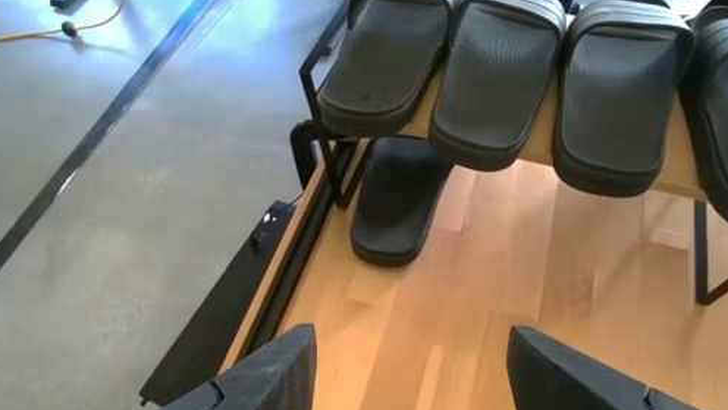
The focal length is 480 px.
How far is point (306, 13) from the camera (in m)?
2.198
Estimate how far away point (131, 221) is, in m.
1.602
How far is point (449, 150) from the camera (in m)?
0.360
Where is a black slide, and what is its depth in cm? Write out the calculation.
Location: (628, 37)
Endpoints: (560, 78), (671, 107)
Size in pixels = sqrt((671 - 560)^2 + (107 - 78)^2) = 115 px
Physical size: about 8.1 cm
Distance = focal length * physical size / size in pixels = 480 * 8.1 / 115 = 33.8 cm
